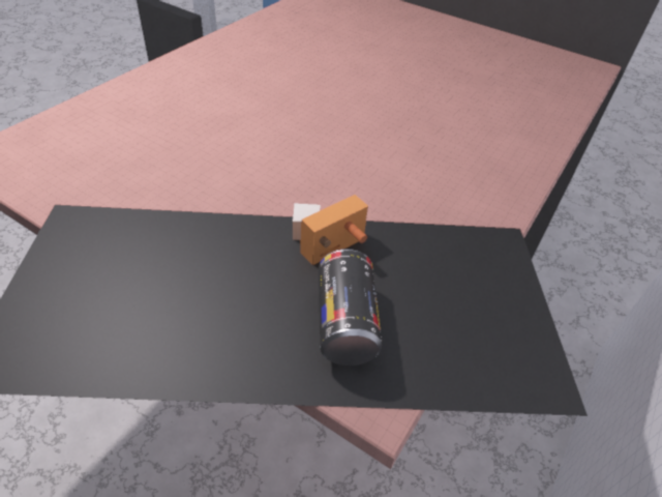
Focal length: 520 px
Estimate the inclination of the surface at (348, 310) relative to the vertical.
82°.

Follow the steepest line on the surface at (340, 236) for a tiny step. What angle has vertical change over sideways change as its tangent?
90°.

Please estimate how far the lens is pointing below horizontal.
46°.

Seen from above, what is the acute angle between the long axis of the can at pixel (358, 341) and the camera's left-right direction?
88°.

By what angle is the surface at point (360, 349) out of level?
90°.

